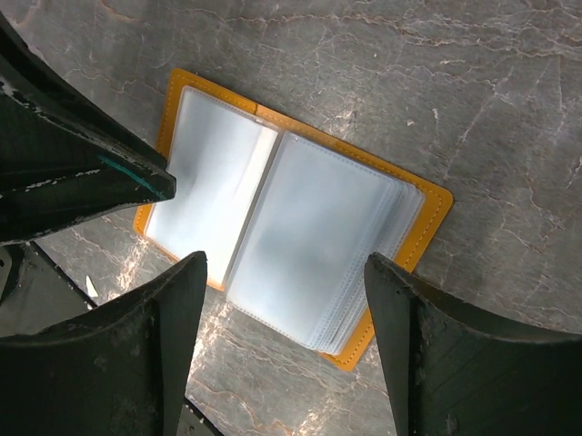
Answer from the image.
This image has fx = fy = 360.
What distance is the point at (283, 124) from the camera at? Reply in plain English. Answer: The z-distance from the camera to the point at (283, 124) is 17.7 cm.
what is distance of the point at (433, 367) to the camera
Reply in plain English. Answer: The point at (433, 367) appears at a camera distance of 8.2 cm.
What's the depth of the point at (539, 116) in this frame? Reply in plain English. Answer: The point at (539, 116) sits 13.8 cm from the camera.
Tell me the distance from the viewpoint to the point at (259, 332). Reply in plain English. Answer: The picture puts the point at (259, 332) at a depth of 20.6 cm.
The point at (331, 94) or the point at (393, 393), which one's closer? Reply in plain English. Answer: Of the point at (393, 393) and the point at (331, 94), the shallower in depth is the point at (393, 393).
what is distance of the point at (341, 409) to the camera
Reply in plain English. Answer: The range from the camera to the point at (341, 409) is 19.3 cm.
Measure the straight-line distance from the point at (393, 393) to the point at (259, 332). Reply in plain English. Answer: In the real scene, the point at (393, 393) and the point at (259, 332) are separated by 10.6 cm, point to point.
